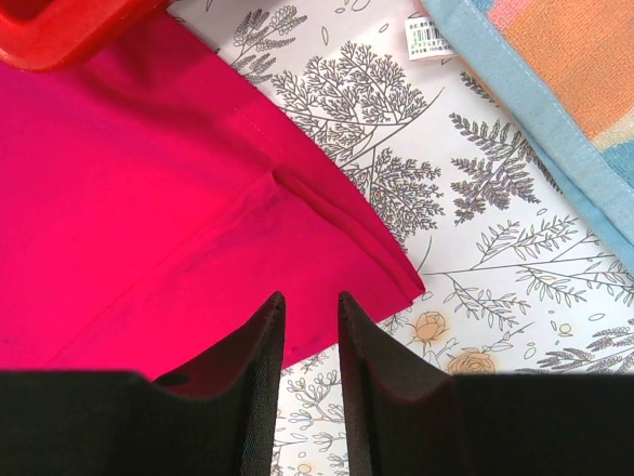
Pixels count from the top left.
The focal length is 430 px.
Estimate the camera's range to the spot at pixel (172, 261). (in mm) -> Its depth is about 237 mm.
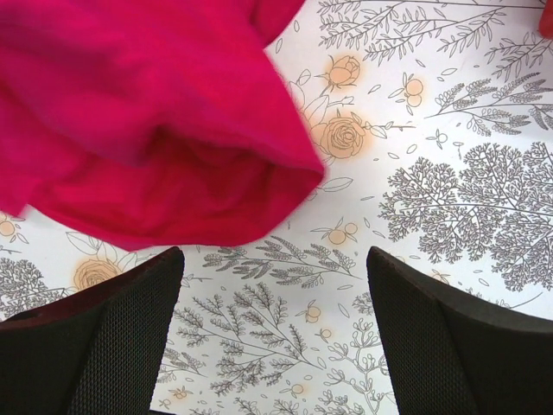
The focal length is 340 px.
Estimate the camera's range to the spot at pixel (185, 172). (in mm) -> Its depth is about 223 mm.
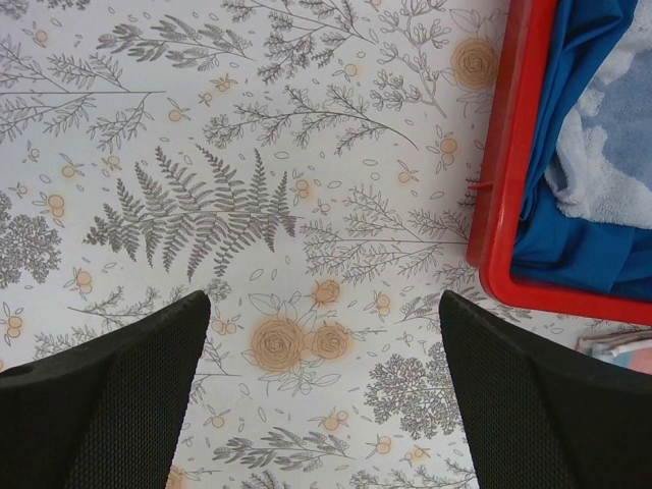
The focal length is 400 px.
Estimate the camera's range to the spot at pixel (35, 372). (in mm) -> Its depth is about 74 mm.
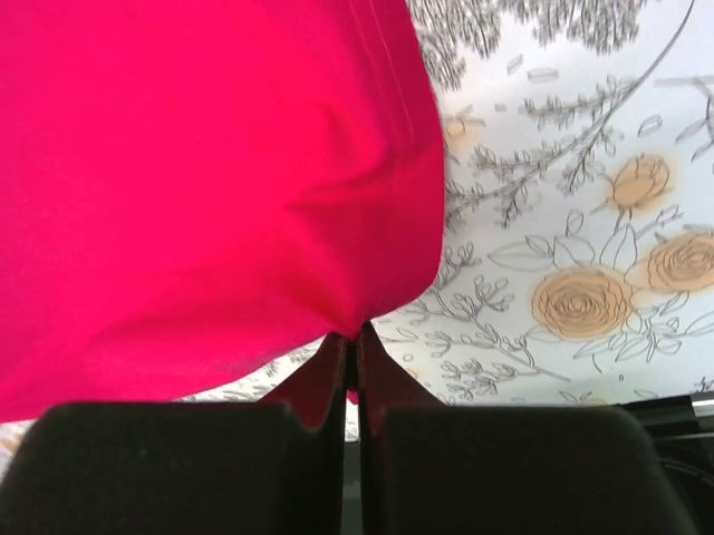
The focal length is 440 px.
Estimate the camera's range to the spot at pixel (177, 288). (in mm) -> Its depth is about 224 mm.
